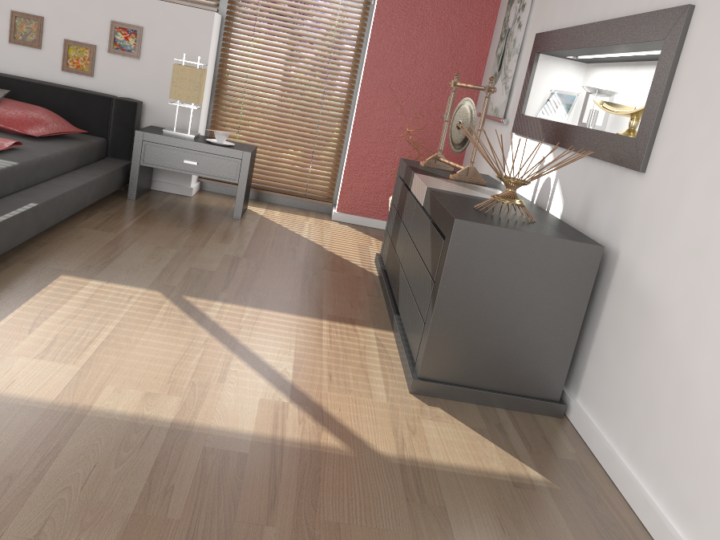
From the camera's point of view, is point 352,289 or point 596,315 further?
point 352,289

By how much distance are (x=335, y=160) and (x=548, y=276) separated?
2965 millimetres

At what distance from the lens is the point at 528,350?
2390 mm

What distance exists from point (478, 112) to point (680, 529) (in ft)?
10.9

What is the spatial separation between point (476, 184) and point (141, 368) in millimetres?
1819

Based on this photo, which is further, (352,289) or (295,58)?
(295,58)

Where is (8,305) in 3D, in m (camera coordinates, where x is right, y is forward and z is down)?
(-1.20, 2.42, 0.12)

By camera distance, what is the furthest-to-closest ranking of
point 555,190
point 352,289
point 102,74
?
point 102,74, point 352,289, point 555,190

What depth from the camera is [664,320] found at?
1988 mm

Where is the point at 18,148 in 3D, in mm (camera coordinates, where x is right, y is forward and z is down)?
(-1705, 3537, -605)

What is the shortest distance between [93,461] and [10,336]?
75 centimetres

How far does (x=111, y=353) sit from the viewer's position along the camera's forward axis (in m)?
2.22

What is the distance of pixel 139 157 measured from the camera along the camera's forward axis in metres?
4.28

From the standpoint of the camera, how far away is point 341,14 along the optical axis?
4801 mm

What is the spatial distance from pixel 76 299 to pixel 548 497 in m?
1.76

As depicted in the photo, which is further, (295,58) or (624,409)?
(295,58)

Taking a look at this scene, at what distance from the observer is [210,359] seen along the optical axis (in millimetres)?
2333

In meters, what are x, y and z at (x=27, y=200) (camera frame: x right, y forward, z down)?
(-1.45, 3.09, -0.30)

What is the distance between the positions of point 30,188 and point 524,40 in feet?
8.78

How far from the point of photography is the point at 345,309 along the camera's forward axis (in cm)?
312

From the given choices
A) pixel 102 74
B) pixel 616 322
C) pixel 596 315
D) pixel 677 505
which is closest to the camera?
pixel 677 505

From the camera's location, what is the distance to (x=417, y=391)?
94.1 inches

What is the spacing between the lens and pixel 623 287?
2.26 metres
